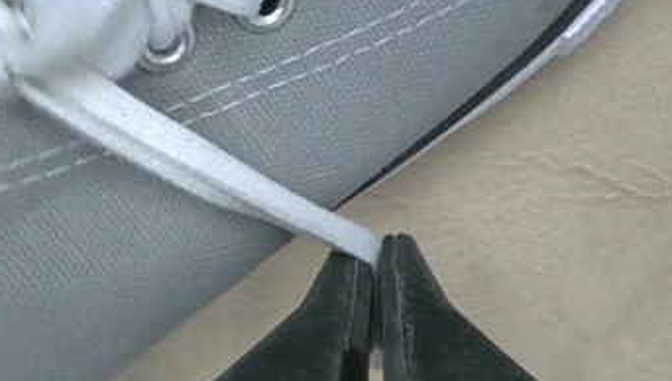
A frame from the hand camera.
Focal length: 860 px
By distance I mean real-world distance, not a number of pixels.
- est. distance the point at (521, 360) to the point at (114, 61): 0.11 m.
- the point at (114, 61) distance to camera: 0.11 m.
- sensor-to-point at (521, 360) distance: 0.18 m.
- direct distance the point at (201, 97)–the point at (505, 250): 0.08 m.
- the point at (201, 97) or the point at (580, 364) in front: The point at (201, 97).
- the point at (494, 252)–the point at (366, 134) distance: 0.06 m.
